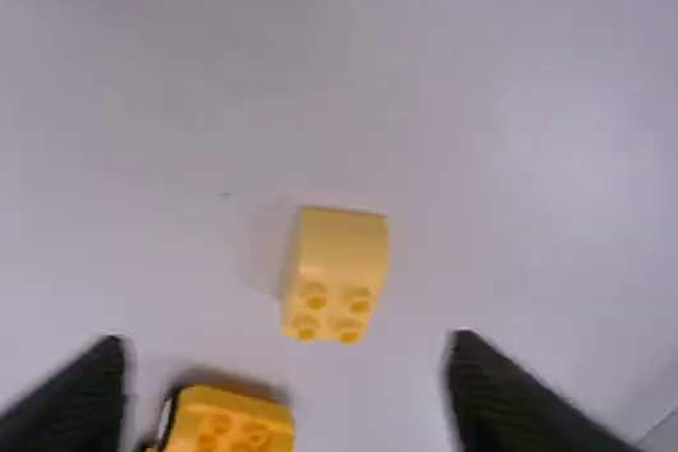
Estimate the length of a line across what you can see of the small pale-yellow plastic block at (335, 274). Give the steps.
True span ≈ 4.9 cm
Edges: (327, 342), (343, 210)
Span in the image = √((343 − 327)² + (342 − 210)²) = 133 px
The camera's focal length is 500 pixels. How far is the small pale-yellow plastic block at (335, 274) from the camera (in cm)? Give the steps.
Distance from the camera = focal length × true span / span in the image = 500 × 4.9 / 133 = 18.4 cm
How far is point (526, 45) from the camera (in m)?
0.151
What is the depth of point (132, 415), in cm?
23.0
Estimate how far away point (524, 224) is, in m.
0.188
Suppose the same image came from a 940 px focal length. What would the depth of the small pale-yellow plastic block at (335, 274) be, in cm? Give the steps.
Distance from the camera = focal length × true span / span in the image = 940 × 4.9 / 133 = 34.6 cm
